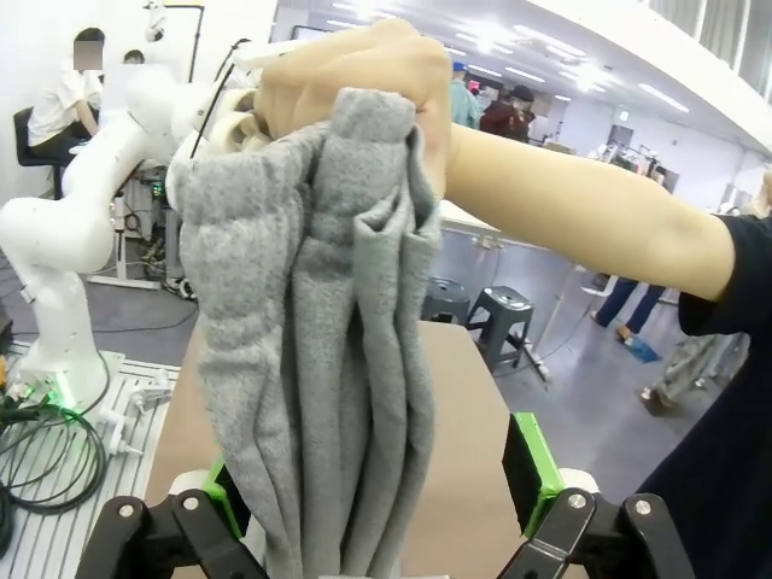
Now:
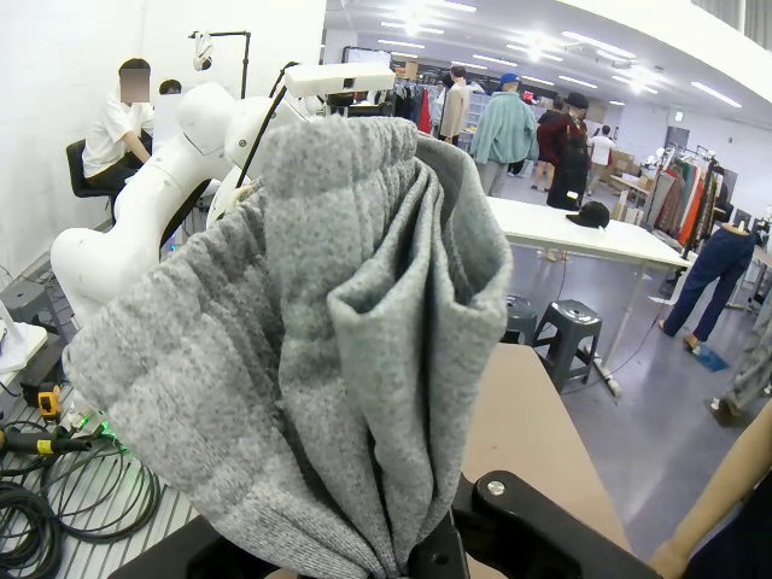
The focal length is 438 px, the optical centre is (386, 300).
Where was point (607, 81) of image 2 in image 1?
[555, 76]
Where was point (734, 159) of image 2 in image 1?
[676, 161]
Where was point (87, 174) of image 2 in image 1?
[32, 142]
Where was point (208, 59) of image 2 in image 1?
[160, 31]
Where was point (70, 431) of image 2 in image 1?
[17, 401]
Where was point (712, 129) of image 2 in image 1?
[656, 130]
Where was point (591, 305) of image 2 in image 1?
[523, 292]
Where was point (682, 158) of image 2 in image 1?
[623, 156]
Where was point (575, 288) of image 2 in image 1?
[509, 276]
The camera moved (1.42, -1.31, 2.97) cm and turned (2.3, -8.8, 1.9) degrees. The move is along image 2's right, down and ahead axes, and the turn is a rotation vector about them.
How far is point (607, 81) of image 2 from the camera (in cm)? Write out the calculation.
Same point in image 1: (555, 76)
Lens distortion: too large to triangulate
Estimated depth ~ 498.3 cm
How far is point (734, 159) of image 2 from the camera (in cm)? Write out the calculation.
Same point in image 1: (676, 161)
Lens distortion: too large to triangulate
Estimated depth ~ 458.7 cm
